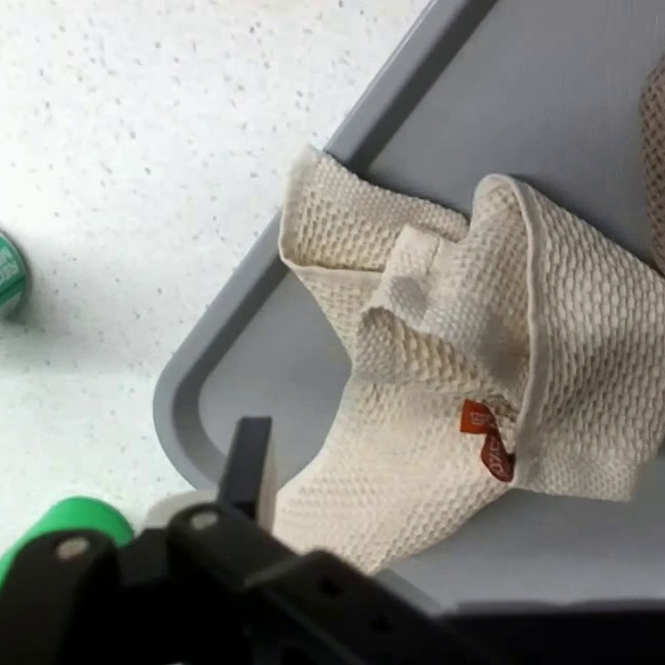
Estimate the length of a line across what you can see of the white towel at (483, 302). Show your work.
Physical size ≈ 15.6 cm
Endpoints: (452, 533), (501, 174)
Apparent size = sqrt((501 - 452)^2 + (533 - 174)^2) = 362 px
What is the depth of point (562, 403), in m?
0.285
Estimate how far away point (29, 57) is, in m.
0.330
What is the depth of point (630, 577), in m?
0.403
